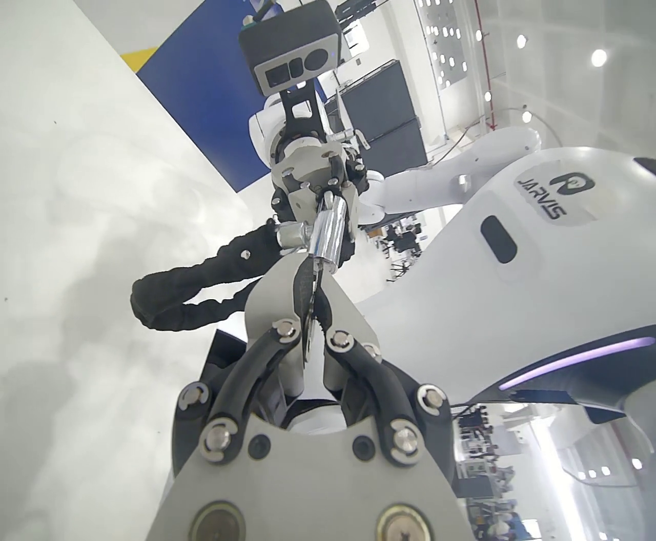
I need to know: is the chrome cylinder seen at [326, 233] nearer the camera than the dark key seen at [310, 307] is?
No.

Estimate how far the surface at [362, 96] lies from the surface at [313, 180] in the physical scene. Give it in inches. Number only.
146

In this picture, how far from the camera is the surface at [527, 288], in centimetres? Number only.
22

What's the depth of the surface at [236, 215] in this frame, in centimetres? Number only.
57

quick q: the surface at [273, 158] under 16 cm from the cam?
No.

